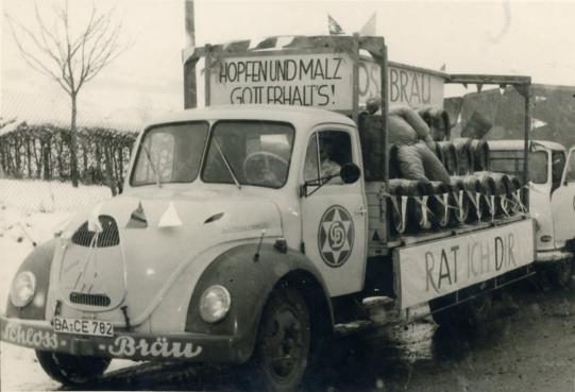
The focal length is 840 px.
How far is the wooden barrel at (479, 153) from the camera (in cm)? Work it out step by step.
Edges: (478, 139), (482, 171)
Real size ≈ 36.2 cm
Apparent size = √((482 - 478)² + (171 - 139)²) = 32 px
Distance = focal length × real size / apparent size = 840 × 36.2 / 32 = 950.3 cm
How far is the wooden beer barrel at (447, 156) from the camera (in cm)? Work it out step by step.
Edges: (444, 141), (452, 175)
Real size ≈ 37.6 cm
Apparent size = √((452 - 444)² + (175 - 141)²) = 35 px
Distance = focal length × real size / apparent size = 840 × 37.6 / 35 = 902.4 cm
